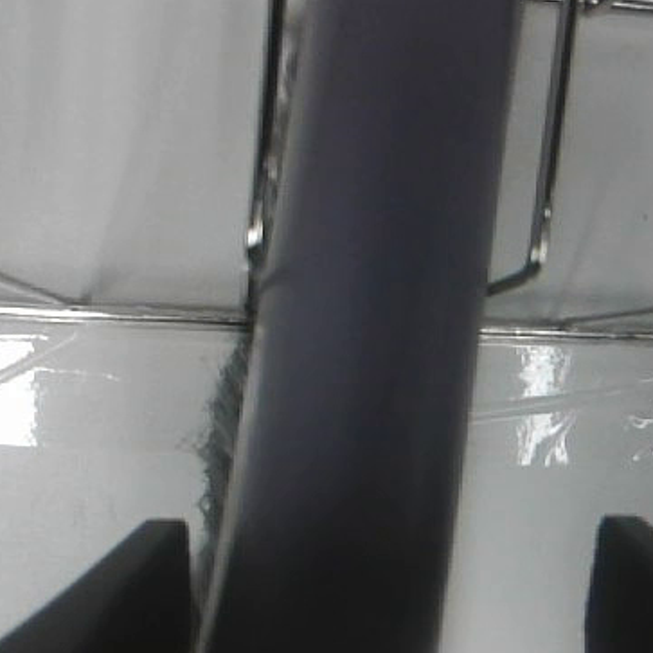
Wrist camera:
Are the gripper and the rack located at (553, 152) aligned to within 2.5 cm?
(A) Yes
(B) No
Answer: B
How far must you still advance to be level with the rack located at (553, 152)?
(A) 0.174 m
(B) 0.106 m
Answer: B
